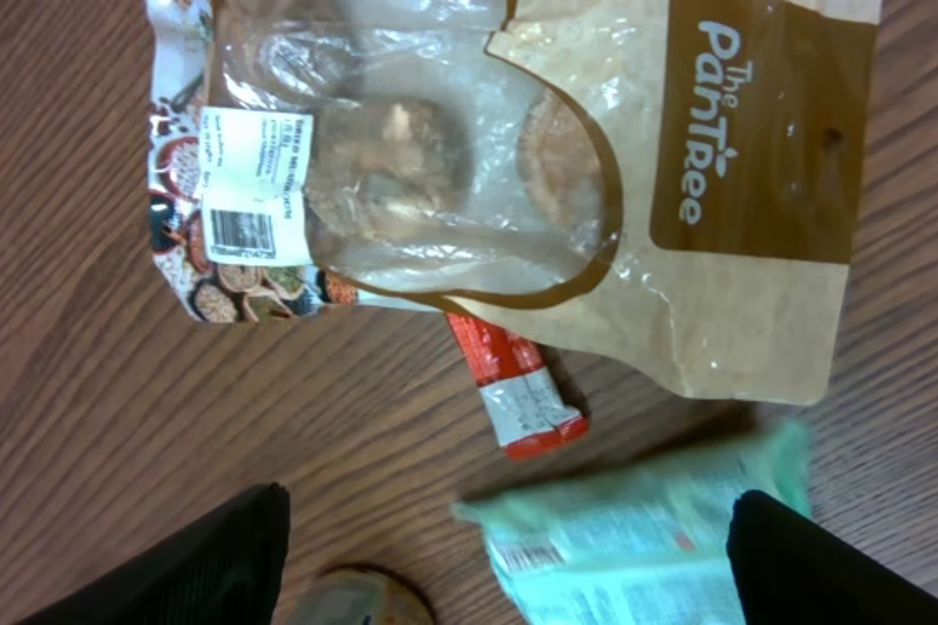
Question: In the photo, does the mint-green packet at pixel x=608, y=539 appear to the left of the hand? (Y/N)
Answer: N

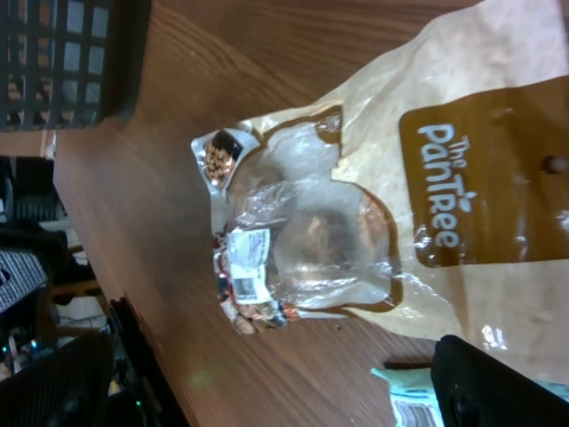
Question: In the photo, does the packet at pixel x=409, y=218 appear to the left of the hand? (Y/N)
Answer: N

